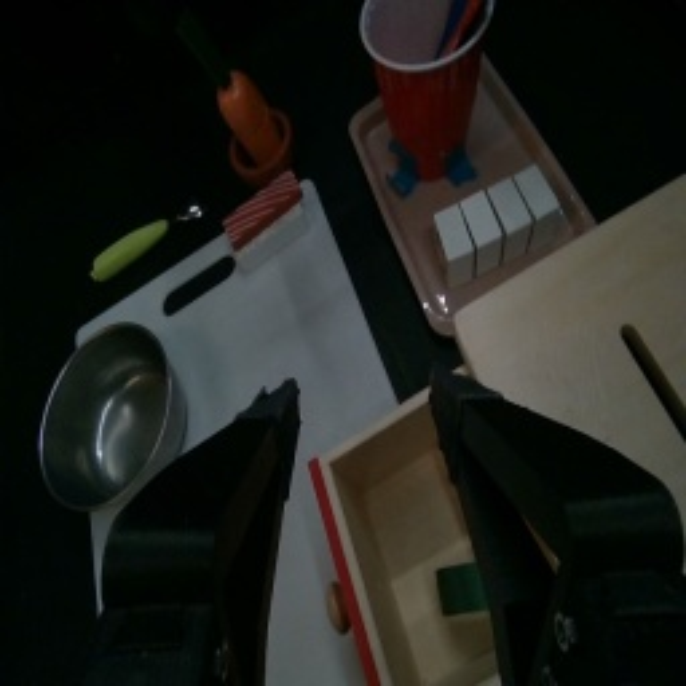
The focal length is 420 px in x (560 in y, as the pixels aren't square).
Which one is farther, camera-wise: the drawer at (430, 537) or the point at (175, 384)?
The point at (175, 384) is the more distant one.
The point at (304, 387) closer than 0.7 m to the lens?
yep
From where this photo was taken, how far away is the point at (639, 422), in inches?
It's roughly 8.0 in from the lens.
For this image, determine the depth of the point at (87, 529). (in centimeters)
Around 37.6 cm.
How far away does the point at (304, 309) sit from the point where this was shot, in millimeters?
Roughly 402 mm from the viewpoint.
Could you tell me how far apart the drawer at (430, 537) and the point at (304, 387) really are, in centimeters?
14.2 cm or so.
